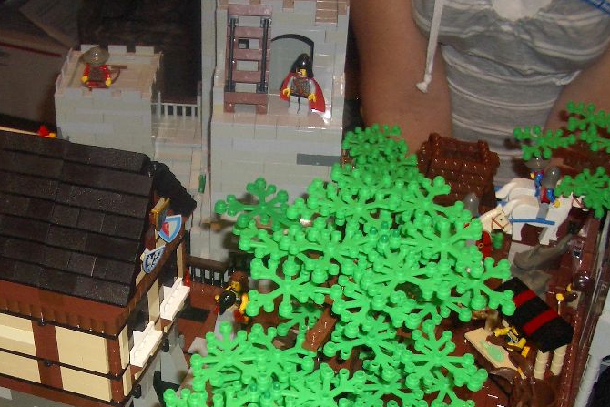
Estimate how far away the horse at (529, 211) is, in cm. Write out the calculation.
Edges: (497, 205), (574, 205)
Physical size ≈ 6.4 cm
Size in the image = 574 - 497 = 77 px
Focal length ≈ 1060 px
Depth = focal length × physical size / size in the image = 1060 × 6.4 / 77 = 88.1 cm
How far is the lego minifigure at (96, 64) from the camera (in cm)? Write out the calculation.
Edges: (97, 45), (97, 88)
Physical size ≈ 3.5 cm
Size in the image = 88 - 45 = 43 px
Depth = focal length × physical size / size in the image = 1060 × 3.5 / 43 = 86.3 cm
